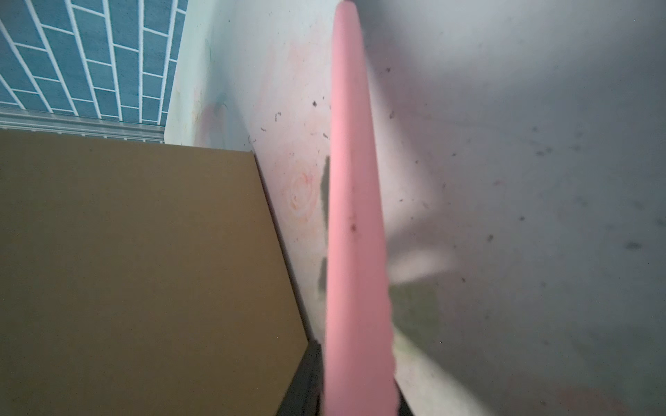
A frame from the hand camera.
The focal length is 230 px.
What is the distance between the spot at pixel (248, 338) and the spot at pixel (232, 153), measured point to point? Give it in cm. Format: JSON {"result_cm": 13.3}
How far into the scene is the spot at pixel (244, 253), counting from the camera? Give it in cm. Format: JSON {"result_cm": 16.2}
Does the spot at pixel (367, 385) or the spot at pixel (300, 195) sit farther from the camera? Format: JSON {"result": "spot at pixel (300, 195)"}
Farther one, the spot at pixel (248, 338) or the spot at pixel (508, 346)? Format: JSON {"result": "spot at pixel (248, 338)"}
Report the point-to-point distance between the spot at pixel (508, 346) and the spot at pixel (401, 37). Give it in cm. Format: JSON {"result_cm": 10.8}
